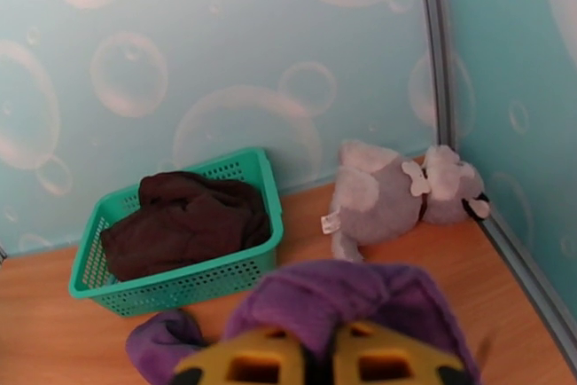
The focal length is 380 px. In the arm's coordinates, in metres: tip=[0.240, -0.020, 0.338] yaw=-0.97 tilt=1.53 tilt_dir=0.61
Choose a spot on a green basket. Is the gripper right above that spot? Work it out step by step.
Green basket: at (235, 272)
Spot straight below the gripper: (328, 326)
Offset right in the picture ~ -0.166 m
Offset up in the picture ~ 0.265 m
Picture right, in the arm's axes = (cos(yaw), sin(yaw)) = (cos(-0.97), sin(-0.97)) = (0.565, -0.825)
Picture up, in the arm's axes = (-sin(yaw), cos(yaw)) = (0.825, 0.565)
Move = offset right * picture right + offset up * picture up = -0.166 * (0.565, -0.825) + 0.265 * (0.825, 0.565) = (0.125, 0.287) m
Target = tip + move = (0.240, -0.020) + (0.125, 0.287) = (0.365, 0.267) m
Length of the move = sqrt(0.125**2 + 0.287**2) = 0.313 m
Lined up (within 0.02 m)? 0.313 >= 0.02, so no
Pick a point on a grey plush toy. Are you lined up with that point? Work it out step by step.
Grey plush toy: at (385, 192)
Spot straight below the gripper: (328, 326)
Offset right in the picture ~ 0.044 m
Offset up in the picture ~ 0.341 m
Picture right, in the arm's axes = (cos(yaw), sin(yaw)) = (cos(-0.97), sin(-0.97)) = (0.565, -0.825)
Picture up, in the arm's axes = (-sin(yaw), cos(yaw)) = (0.825, 0.565)
Move = offset right * picture right + offset up * picture up = 0.044 * (0.565, -0.825) + 0.341 * (0.825, 0.565) = (0.306, 0.156) m
Target = tip + move = (0.240, -0.020) + (0.306, 0.156) = (0.546, 0.136) m
Length of the move = sqrt(0.306**2 + 0.156**2) = 0.343 m
Lined up (within 0.02 m)? 0.343 >= 0.02, so no
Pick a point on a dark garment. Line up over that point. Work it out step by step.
Dark garment: at (193, 218)
Spot straight below the gripper: (328, 326)
Offset right in the picture ~ -0.220 m
Offset up in the picture ~ 0.323 m
Picture right, in the arm's axes = (cos(yaw), sin(yaw)) = (cos(-0.97), sin(-0.97)) = (0.565, -0.825)
Picture up, in the arm's axes = (-sin(yaw), cos(yaw)) = (0.825, 0.565)
Move = offset right * picture right + offset up * picture up = -0.220 * (0.565, -0.825) + 0.323 * (0.825, 0.565) = (0.142, 0.364) m
Target = tip + move = (0.240, -0.020) + (0.142, 0.364) = (0.382, 0.344) m
Length of the move = sqrt(0.142**2 + 0.364**2) = 0.391 m
Lined up already (within 0.02 m)? 0.391 >= 0.02, so no
